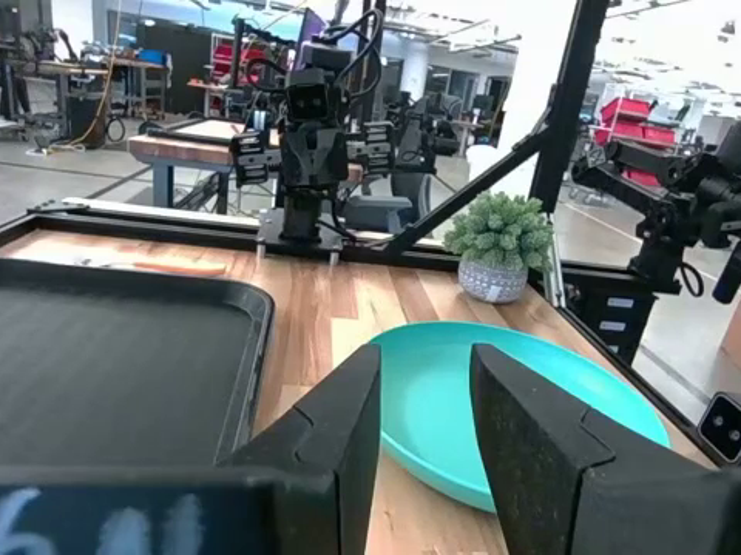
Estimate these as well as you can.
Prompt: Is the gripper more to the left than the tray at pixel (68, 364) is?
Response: No.

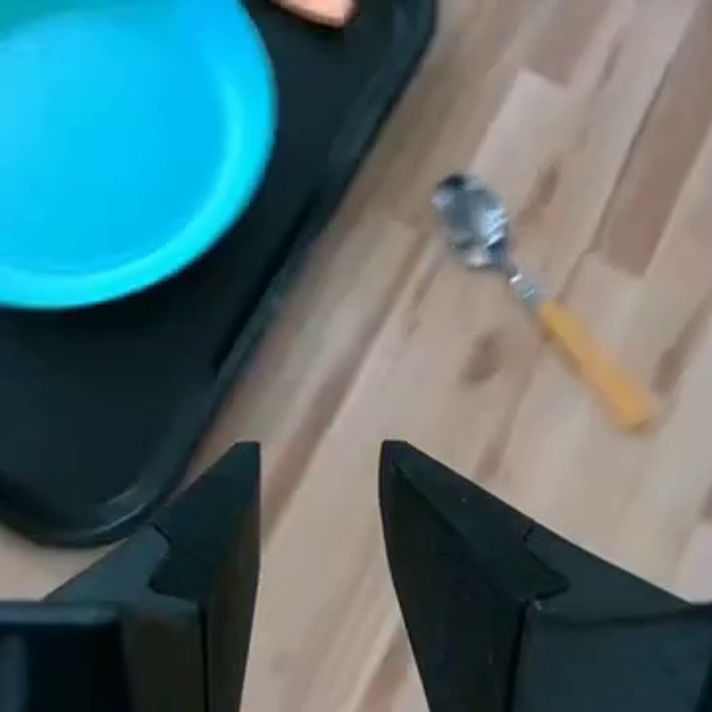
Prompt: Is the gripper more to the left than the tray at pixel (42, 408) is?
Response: No.

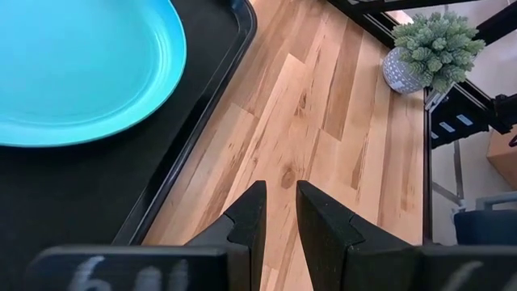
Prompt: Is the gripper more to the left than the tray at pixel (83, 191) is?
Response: No.

